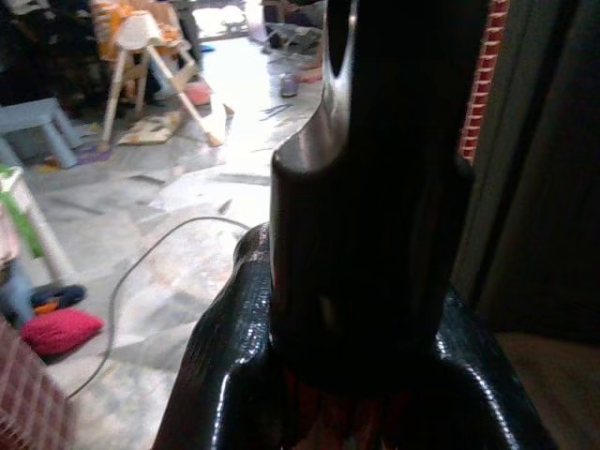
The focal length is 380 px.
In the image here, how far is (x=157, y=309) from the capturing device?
1127mm

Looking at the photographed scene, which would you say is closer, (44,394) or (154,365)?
(44,394)

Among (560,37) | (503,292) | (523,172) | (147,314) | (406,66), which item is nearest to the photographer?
(406,66)

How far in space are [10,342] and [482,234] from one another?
0.999 m

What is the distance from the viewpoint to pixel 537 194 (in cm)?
78.1

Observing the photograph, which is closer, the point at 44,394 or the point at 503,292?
the point at 44,394

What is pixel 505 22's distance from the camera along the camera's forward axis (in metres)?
0.593

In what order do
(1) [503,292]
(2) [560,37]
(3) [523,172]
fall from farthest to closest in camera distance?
(1) [503,292]
(3) [523,172]
(2) [560,37]

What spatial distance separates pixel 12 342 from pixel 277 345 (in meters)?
0.893

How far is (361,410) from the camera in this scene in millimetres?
62

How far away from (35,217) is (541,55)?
4.185ft

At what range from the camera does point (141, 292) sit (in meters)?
1.192

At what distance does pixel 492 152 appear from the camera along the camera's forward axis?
0.739 m

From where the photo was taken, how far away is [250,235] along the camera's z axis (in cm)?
8.8

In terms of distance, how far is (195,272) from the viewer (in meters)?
1.253

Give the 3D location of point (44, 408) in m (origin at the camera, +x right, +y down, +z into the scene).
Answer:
(-0.531, 0.383, 0.769)

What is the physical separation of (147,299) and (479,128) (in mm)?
1019

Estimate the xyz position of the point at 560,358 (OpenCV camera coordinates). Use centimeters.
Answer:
(63.0, 33.7, 92.2)

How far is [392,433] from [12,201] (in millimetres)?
1135

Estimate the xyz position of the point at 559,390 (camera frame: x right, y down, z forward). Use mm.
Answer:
(586, 387, 861)

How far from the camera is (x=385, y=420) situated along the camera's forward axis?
6.3 cm

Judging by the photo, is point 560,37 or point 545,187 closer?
point 560,37
